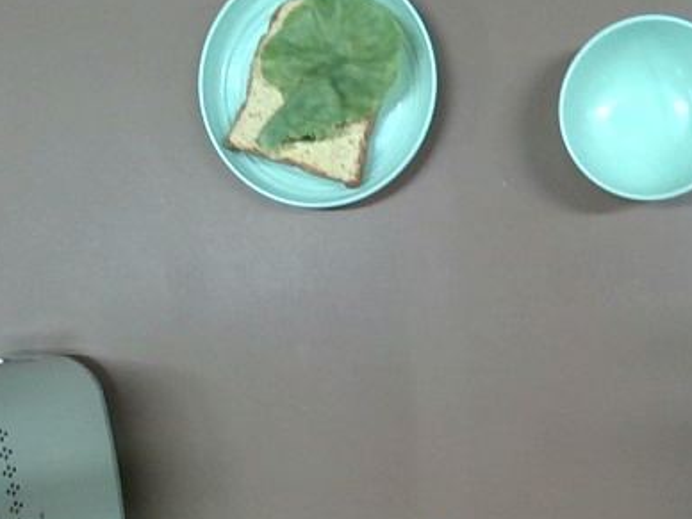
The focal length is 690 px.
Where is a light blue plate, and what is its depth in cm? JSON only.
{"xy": [238, 31], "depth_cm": 57.4}
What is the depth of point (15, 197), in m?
0.616
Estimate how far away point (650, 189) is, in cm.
53.9
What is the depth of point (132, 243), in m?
0.611
